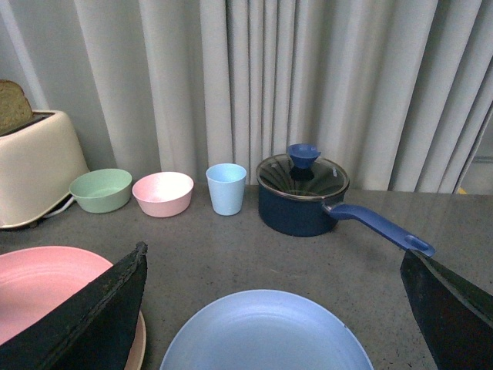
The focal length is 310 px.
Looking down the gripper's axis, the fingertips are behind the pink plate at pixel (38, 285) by 211 millimetres.
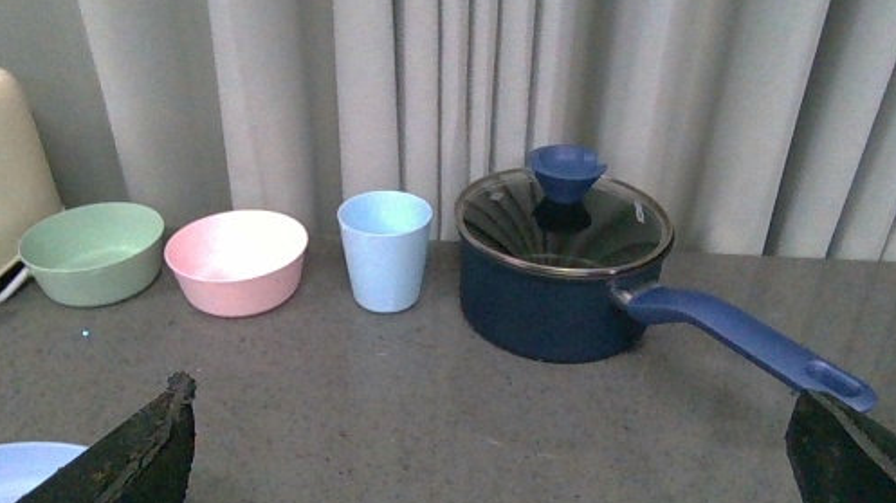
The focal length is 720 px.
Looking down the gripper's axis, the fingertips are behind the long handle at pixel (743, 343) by 246 millimetres.
